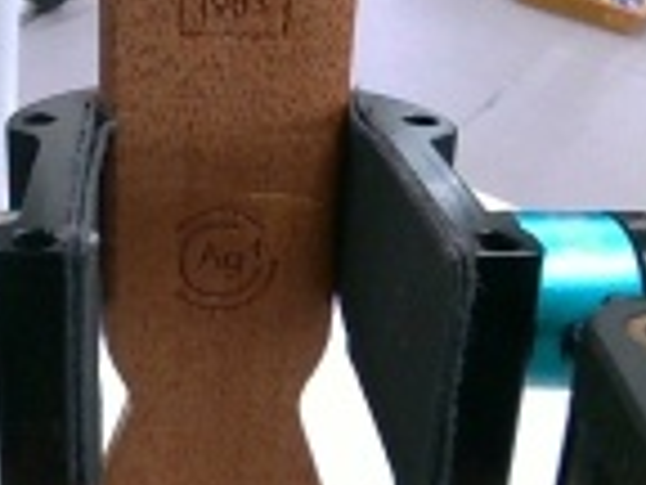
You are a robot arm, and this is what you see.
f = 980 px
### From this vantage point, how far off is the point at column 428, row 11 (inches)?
123.9 inches

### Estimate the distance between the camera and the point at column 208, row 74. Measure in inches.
3.5 inches

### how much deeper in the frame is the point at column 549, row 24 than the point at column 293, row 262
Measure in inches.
122.8 inches

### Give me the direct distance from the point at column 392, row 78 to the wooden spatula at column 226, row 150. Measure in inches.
103.3 inches

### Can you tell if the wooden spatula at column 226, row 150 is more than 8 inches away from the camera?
no

